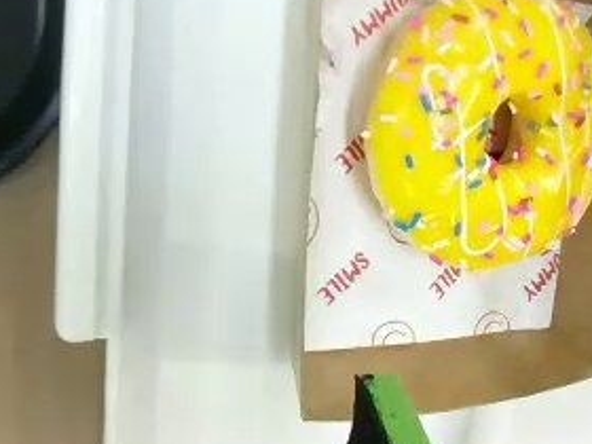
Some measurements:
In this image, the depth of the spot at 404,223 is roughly 231 millimeters.
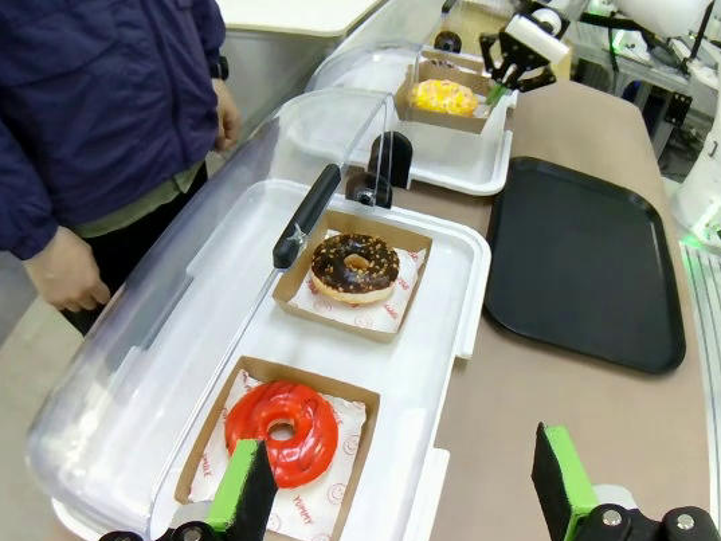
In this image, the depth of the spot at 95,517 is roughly 318 millimeters.
